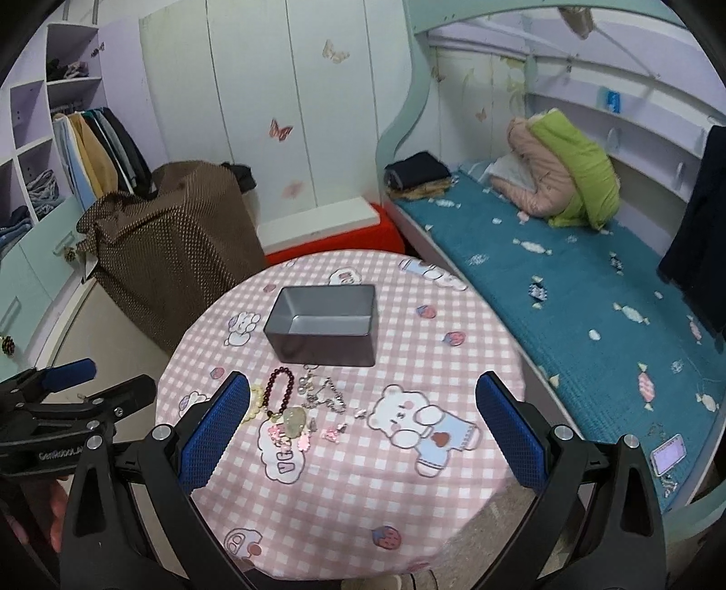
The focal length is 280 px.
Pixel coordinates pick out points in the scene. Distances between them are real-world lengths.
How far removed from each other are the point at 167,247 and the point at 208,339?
0.46m

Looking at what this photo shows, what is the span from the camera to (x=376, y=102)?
4.101ft

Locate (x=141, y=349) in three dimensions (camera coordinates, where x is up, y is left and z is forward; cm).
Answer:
(-21.5, 87.4, 84.1)

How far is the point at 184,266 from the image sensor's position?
0.74 meters

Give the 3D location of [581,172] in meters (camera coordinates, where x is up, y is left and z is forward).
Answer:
(0.557, -0.990, 0.887)

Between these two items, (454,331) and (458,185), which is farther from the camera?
(458,185)

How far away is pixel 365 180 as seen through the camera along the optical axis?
60.54 inches

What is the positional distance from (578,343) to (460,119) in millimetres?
1441

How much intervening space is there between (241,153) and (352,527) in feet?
5.08

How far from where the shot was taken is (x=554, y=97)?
1098mm

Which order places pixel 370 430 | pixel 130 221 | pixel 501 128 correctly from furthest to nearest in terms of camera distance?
pixel 501 128, pixel 130 221, pixel 370 430

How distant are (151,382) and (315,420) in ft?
0.77

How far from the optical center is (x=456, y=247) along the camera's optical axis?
1.03m

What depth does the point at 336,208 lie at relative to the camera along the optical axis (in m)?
1.51

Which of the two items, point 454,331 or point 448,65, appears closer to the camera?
point 454,331

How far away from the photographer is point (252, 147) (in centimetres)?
123.7

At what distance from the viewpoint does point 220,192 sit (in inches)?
34.58
